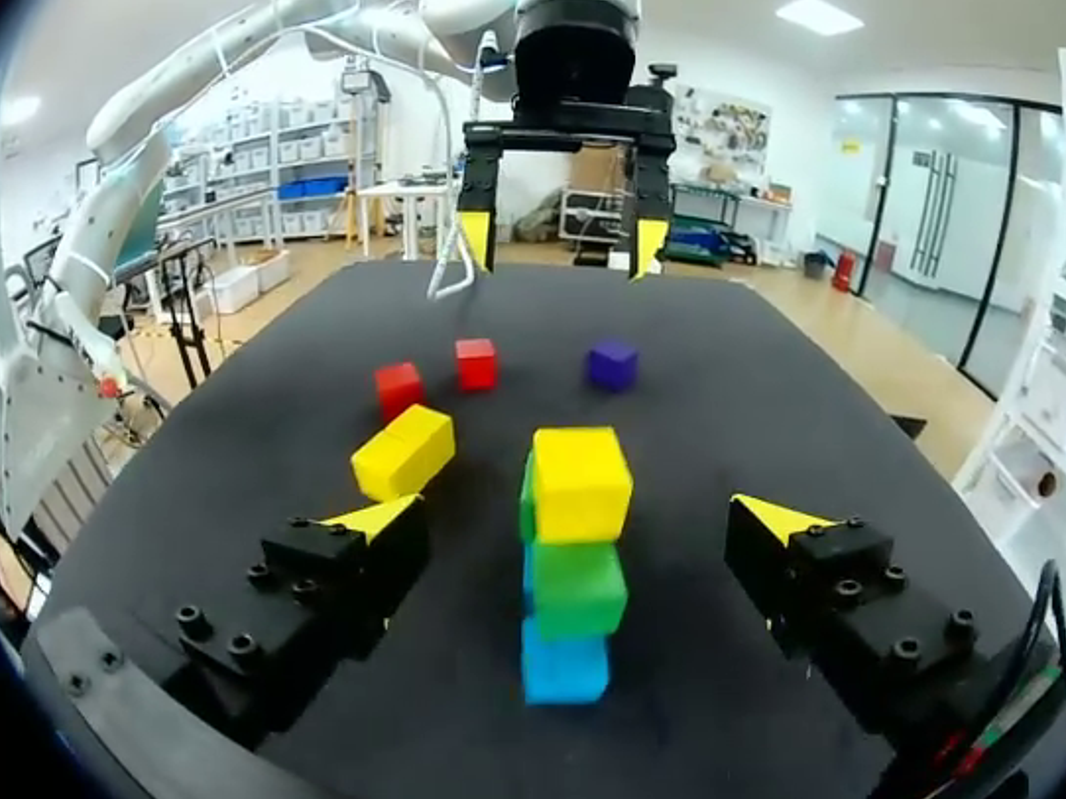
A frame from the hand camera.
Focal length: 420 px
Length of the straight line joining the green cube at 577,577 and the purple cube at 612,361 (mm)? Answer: Best guess: 223 millimeters.
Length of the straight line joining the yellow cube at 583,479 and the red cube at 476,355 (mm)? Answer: Best guess: 211 millimeters.
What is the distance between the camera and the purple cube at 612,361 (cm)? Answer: Roughly 33.6 centimeters from the viewpoint.
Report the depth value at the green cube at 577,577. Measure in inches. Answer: Looks like 5.0 inches.
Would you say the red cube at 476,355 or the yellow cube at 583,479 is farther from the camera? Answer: The red cube.
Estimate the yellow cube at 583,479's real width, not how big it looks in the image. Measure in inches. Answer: 1.2 inches wide.
